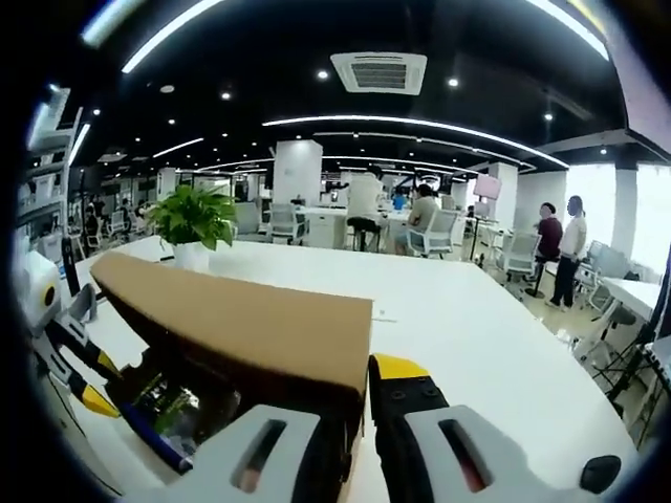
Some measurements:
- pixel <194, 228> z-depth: 0.56 m
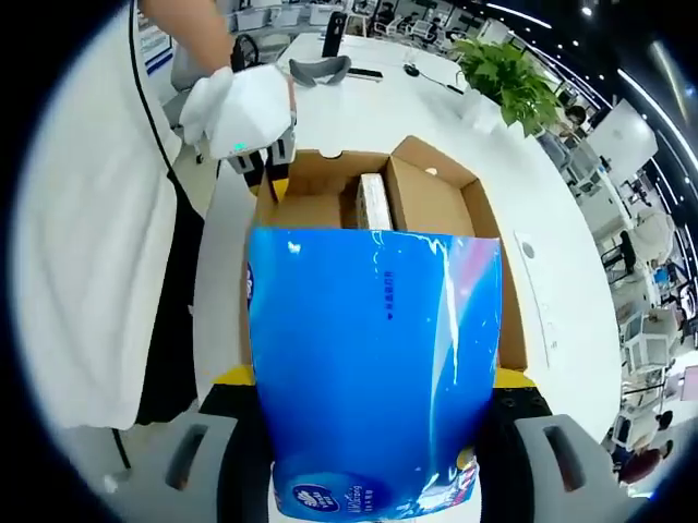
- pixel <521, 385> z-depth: 0.07 m
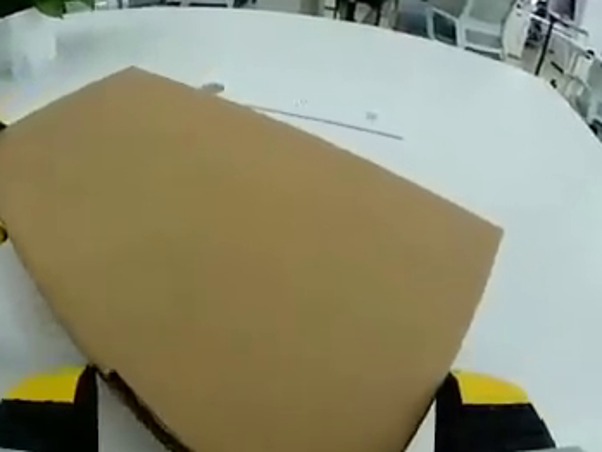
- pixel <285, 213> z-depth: 0.14 m
